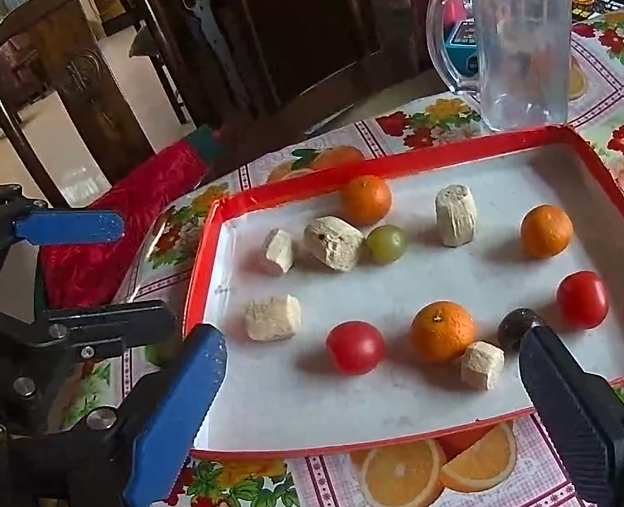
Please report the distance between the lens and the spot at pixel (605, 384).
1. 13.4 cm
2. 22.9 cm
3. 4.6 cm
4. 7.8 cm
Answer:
4
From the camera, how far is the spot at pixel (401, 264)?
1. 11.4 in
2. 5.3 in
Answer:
1
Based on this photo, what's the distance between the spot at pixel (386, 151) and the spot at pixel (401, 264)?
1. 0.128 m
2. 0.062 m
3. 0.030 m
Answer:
1
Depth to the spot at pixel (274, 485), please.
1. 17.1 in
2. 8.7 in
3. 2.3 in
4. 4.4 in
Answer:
2
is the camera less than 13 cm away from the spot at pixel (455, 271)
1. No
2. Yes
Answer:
1
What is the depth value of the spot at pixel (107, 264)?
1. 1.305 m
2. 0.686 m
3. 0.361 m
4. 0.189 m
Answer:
2
